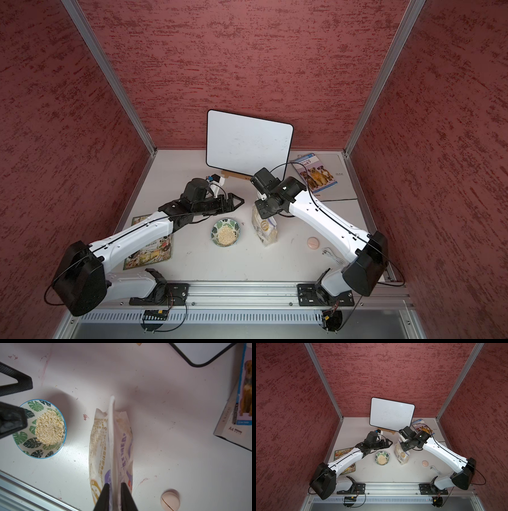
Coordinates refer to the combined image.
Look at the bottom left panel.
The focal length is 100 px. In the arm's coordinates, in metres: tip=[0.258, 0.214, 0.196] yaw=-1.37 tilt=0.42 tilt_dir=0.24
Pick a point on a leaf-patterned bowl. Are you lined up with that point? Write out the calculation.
Leaf-patterned bowl: at (33, 442)
Spot straight below the gripper: (114, 489)
Error right in the picture ≈ -0.202 m
Error up in the picture ≈ 0.014 m
Picture right, in the arm's axes = (cos(yaw), sin(yaw)) = (cos(-1.37), sin(-1.37)) = (0.199, -0.980)
Picture up, in the arm's axes = (-sin(yaw), cos(yaw)) = (0.980, 0.199)
Move = error right × picture right + error up × picture up = -0.202 × (0.199, -0.980) + 0.014 × (0.980, 0.199) = (-0.026, 0.201) m
Target = tip + move = (0.258, 0.214) + (-0.026, 0.201) = (0.232, 0.415) m
Length of the move = √((-0.026)² + 0.201²) = 0.203 m
Lined up (within 0.02 m)? 0.203 ≥ 0.02, so no
